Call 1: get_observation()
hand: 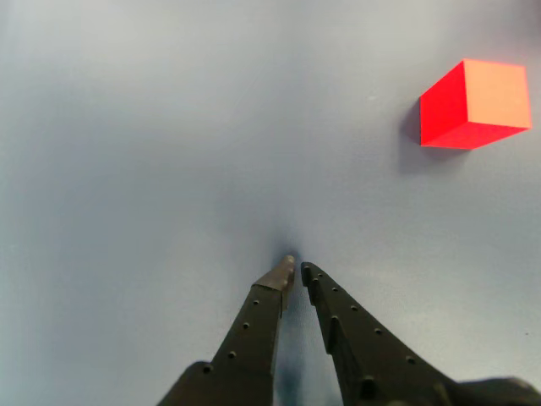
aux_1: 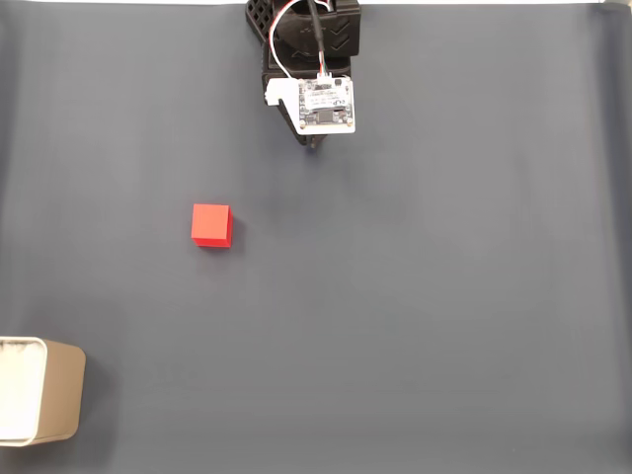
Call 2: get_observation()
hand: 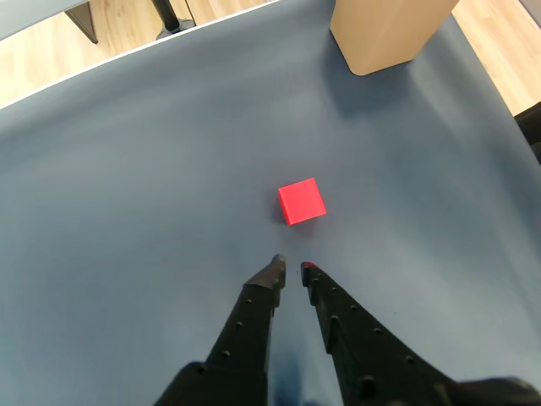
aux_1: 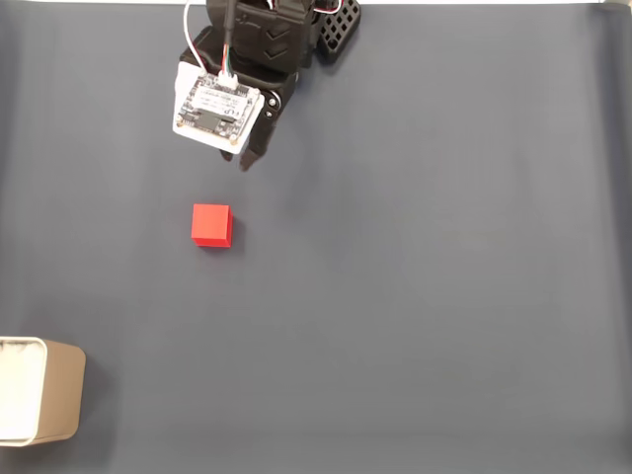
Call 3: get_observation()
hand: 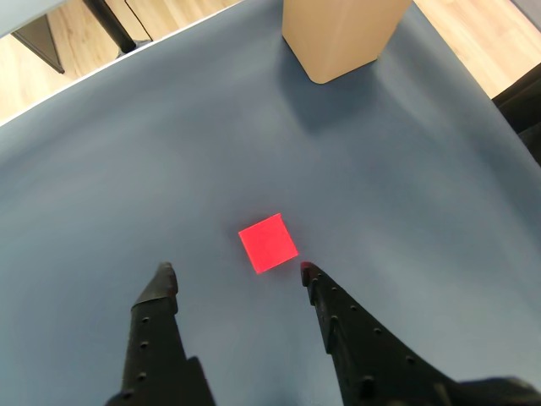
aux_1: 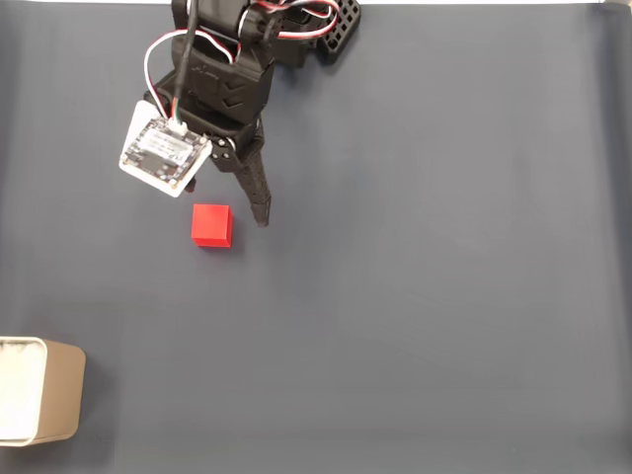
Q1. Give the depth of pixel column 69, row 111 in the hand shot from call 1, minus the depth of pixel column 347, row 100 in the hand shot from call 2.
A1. -105 millimeters

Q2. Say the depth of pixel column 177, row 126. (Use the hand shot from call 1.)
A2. approximately 163 millimeters

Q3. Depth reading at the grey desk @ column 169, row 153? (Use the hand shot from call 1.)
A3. approximately 162 millimeters

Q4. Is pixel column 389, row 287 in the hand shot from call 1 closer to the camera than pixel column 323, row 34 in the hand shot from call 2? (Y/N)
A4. Y

